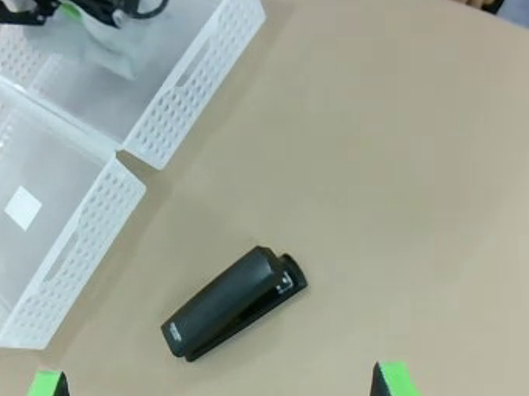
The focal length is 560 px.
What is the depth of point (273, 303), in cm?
43.8
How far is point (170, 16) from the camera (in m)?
0.607
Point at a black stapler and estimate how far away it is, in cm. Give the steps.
Pixel: (262, 280)
Edges: (168, 342), (293, 259)
Size in pixels = sqrt((293 - 168)**2 + (342 - 259)**2) = 150 px
Actual size ~ 11.9 cm
Distance from the camera = focal length * actual size / size in pixels = 560 * 11.9 / 150 = 44.4 cm
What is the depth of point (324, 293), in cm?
43.4
